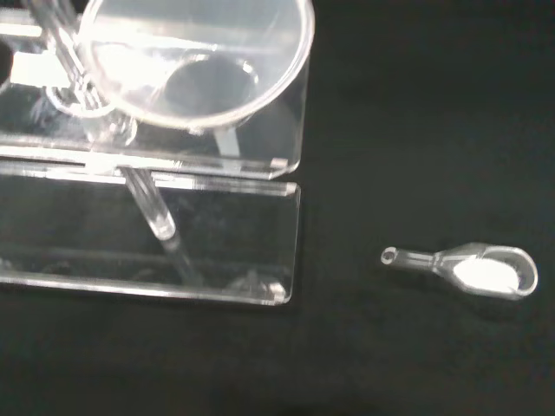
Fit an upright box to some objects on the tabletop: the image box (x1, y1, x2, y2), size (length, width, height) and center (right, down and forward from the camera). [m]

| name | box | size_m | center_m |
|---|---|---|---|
| clear glass flask | [381, 243, 538, 300] | [0.103, 0.031, 0.024] | [0.128, 0.043, 0.373] |

